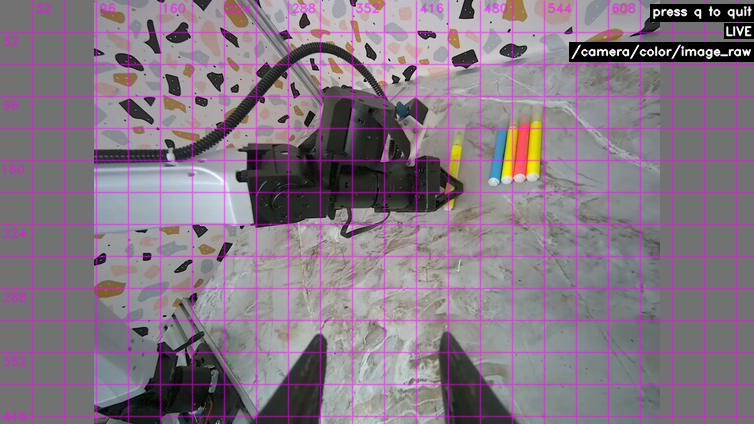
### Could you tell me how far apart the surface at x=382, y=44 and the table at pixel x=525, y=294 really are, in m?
0.62

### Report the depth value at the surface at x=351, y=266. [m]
0.43

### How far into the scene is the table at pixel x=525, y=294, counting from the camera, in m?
0.27

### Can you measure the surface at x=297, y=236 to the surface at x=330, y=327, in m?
0.23

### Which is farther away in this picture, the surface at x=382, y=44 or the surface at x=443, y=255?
surface at x=382, y=44

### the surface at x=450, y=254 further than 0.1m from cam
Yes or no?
Yes

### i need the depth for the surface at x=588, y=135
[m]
0.32

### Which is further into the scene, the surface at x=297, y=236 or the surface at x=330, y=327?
surface at x=297, y=236

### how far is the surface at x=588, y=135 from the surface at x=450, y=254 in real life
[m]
0.25

